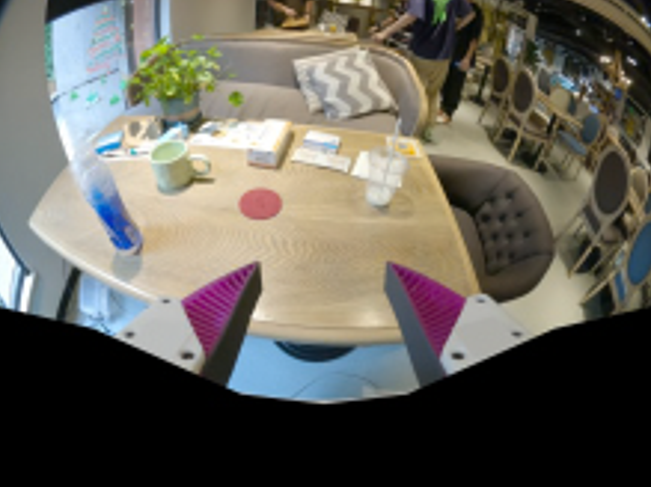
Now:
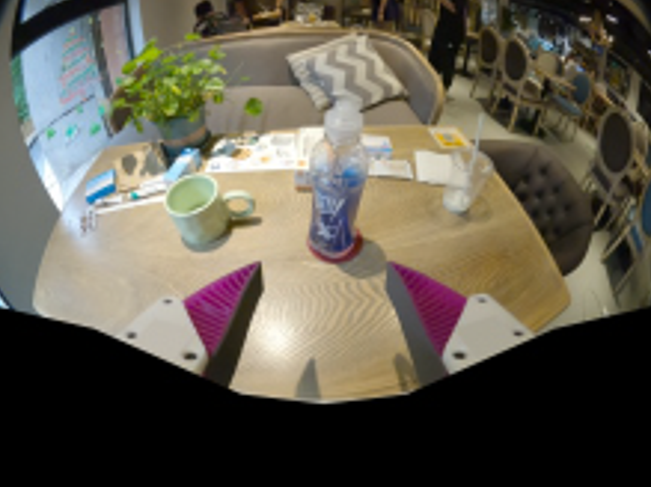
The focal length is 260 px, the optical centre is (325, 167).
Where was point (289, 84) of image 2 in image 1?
[291, 87]
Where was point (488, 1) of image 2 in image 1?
[517, 33]
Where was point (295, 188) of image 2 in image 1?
[247, 163]
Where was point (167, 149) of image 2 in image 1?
[166, 123]
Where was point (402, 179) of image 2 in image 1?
[337, 171]
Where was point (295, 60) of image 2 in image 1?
[299, 66]
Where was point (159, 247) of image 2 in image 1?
[139, 188]
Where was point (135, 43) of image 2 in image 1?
[162, 29]
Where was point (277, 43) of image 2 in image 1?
[287, 47]
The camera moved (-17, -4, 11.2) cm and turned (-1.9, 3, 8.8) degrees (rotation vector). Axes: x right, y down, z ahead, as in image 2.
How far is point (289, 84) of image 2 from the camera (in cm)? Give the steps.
In image 1: (291, 87)
Lens distortion: small
Corrected for the turn = (291, 87) rotated by (1.9, -3, -8.8) degrees = (264, 84)
Parallax in x = 264 − 289 = -25 px
Pixels from centre = 264 − 325 = -61 px
Depth = (focal length × move right − pixels from centre × move ahead) / parallax = (260 × (-17) − (-61) × 11.2) / (-25) = (-4420 − (-683.2)) / (-25) = -3736.8 / (-25) = 149.5 cm
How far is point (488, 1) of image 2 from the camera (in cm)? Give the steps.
In image 1: (517, 33)
Lens distortion: too large to triangulate
Depth by eye ≈ 462.3 cm
